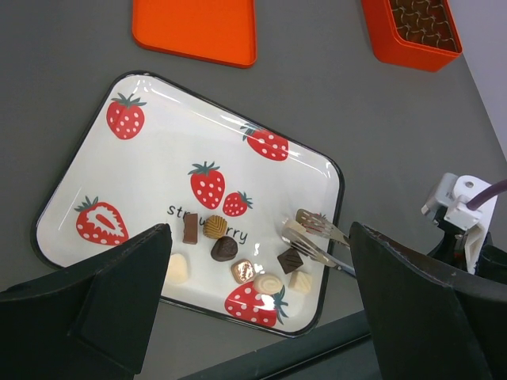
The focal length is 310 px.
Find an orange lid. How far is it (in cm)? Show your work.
Position in the image: (214, 31)
Edge pixels: (133, 34), (255, 34)
Size in pixels = 255 − 133 = 122 px
True size ≈ 19.0 cm
Depth = focal length × true size / size in pixels = 310 × 19.0 / 122 = 48.3 cm
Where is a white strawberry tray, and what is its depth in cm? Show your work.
Position in the image: (152, 144)
Edge pixels: (167, 301), (230, 110)
Size in pixels = √((230 − 167)² + (301 − 110)²) = 201 px
True size ≈ 26.3 cm
Depth = focal length × true size / size in pixels = 310 × 26.3 / 201 = 40.6 cm
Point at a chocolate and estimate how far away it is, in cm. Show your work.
Position in the image: (289, 259)
Edge pixels: (285, 251), (294, 269)
Size in pixels = √((294 − 285)² + (269 − 251)²) = 20 px
True size ≈ 2.7 cm
Depth = focal length × true size / size in pixels = 310 × 2.7 / 20 = 41.9 cm
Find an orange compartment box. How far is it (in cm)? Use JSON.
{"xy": [413, 32], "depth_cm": 60.6}
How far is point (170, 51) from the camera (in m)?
0.44
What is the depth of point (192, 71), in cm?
44.8
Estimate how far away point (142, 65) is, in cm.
42.2
